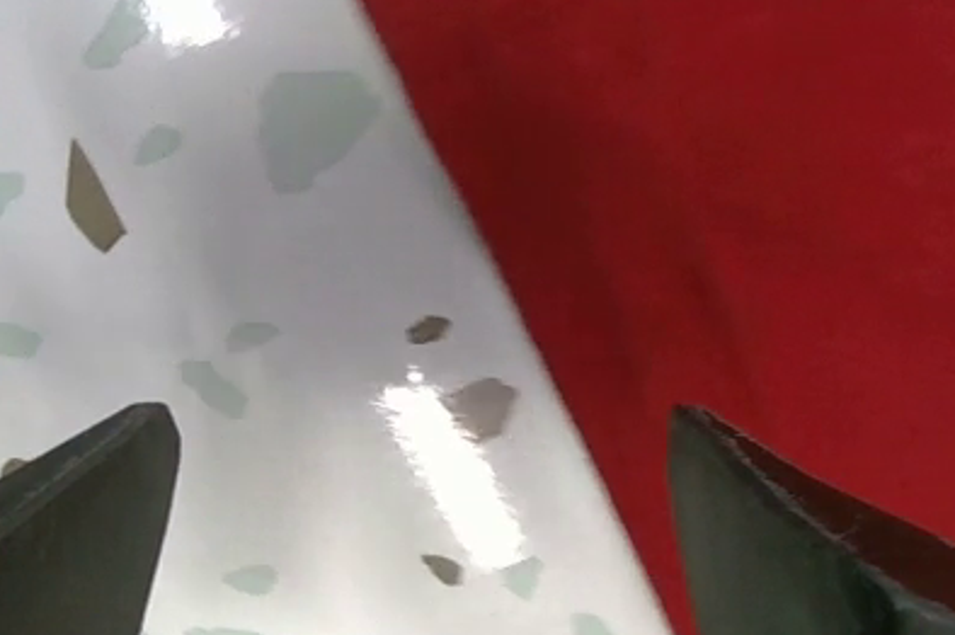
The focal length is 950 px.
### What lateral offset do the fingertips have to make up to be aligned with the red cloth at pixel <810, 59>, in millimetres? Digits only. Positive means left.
-64

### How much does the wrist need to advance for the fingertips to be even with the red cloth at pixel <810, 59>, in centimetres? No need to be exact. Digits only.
5

